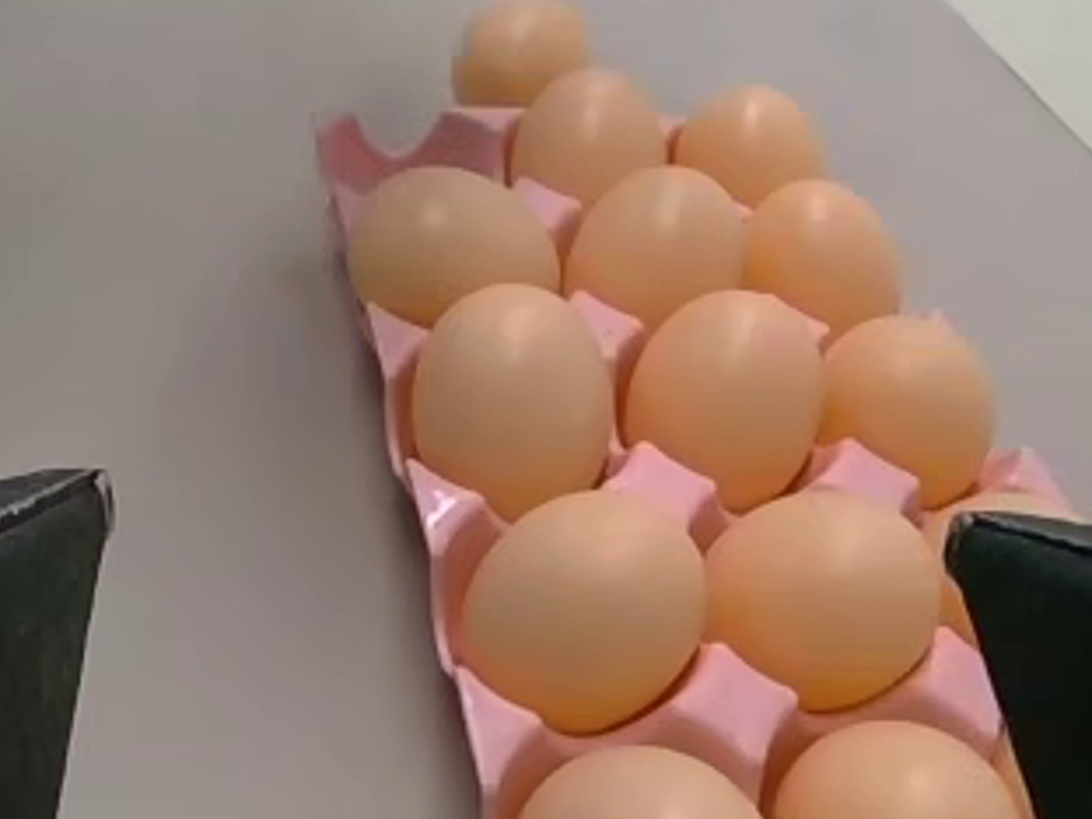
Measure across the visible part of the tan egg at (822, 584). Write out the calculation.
True size ≈ 3.9 cm
Edge pixels: (822, 491), (822, 708)
Apparent size = 708 - 491 = 217 px
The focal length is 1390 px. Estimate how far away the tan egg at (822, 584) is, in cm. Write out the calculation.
Distance from the camera = focal length · true size / apparent size = 1390 · 3.9 / 217 = 25.0 cm
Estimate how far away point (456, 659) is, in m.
0.238
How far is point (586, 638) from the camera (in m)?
0.225
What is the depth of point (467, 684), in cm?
22.6
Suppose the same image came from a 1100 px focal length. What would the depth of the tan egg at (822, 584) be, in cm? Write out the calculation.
Distance from the camera = focal length · true size / apparent size = 1100 · 3.9 / 217 = 19.8 cm
